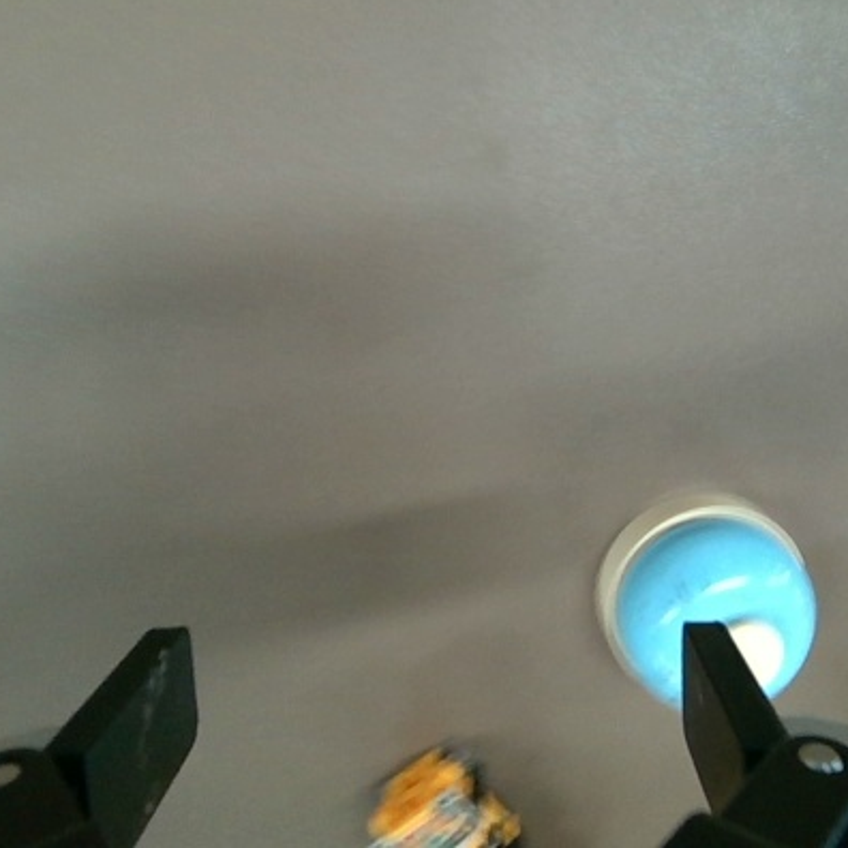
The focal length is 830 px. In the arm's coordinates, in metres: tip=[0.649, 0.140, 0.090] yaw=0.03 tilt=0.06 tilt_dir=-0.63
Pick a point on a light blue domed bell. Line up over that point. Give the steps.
Light blue domed bell: pixel (699, 557)
Where the gripper would land: (440, 484)
Gap right in the picture ≈ 0.074 m
Gap up in the picture ≈ -0.015 m
Picture right, in the arm's axes = (cos(yaw), sin(yaw)) = (cos(0.03), sin(0.03)) = (1.000, 0.030)
Picture up, in the arm's axes = (-sin(yaw), cos(yaw)) = (-0.030, 1.000)
Move = gap right × picture right + gap up × picture up = 0.074 × (1.000, 0.030) + (-0.015) × (-0.030, 1.000) = (0.074, -0.013) m
Goal = tip + move = (0.649, 0.140) + (0.074, -0.013) = (0.723, 0.127) m
Length of the move = √(0.074² + (-0.013)²) = 0.075 m
Lined up before the move (within 0.02 m)? 0.075 ≥ 0.02, so no
